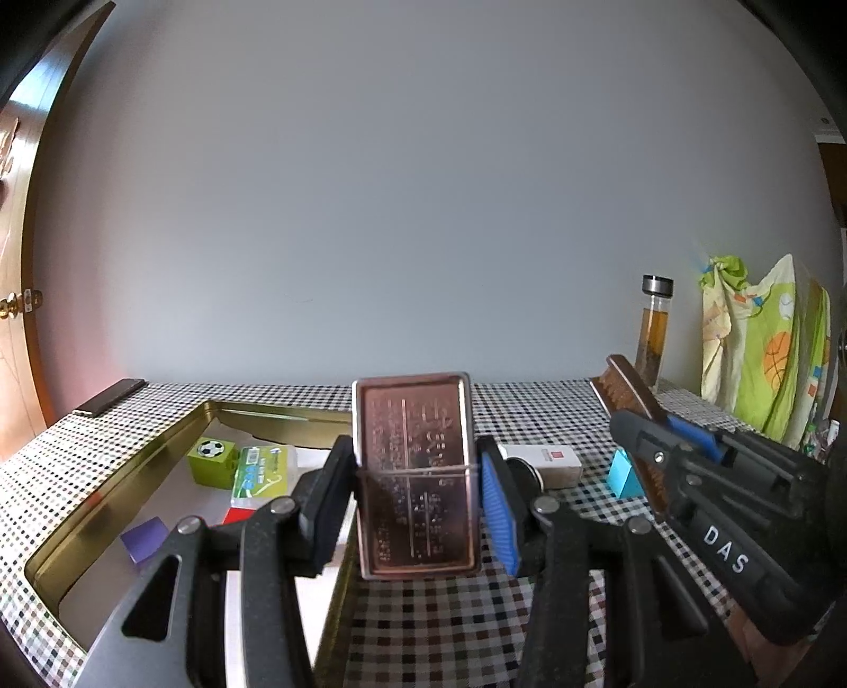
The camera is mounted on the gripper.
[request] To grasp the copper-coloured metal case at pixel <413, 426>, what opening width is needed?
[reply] Around 3.9 cm, I'd say.
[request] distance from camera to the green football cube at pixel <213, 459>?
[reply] Maybe 22.0 cm.
